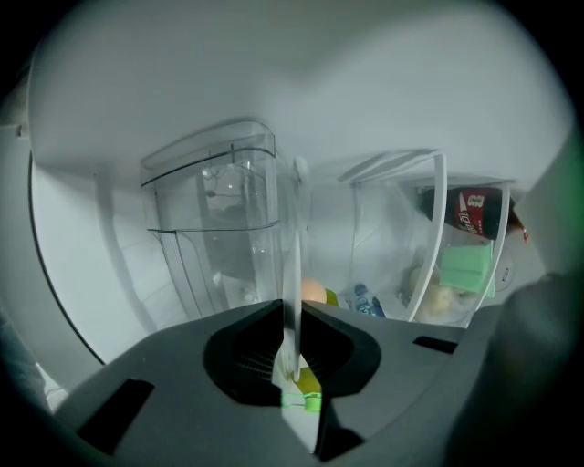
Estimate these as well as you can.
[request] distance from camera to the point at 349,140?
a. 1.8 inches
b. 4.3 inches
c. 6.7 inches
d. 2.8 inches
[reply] b
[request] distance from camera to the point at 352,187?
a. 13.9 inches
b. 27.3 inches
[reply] a
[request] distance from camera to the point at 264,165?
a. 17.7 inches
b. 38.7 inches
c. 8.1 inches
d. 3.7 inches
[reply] d
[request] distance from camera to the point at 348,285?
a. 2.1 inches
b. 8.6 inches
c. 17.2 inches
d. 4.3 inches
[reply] c
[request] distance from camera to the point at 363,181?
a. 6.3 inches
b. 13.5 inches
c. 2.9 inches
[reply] b
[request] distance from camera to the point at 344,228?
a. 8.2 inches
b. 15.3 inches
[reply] b
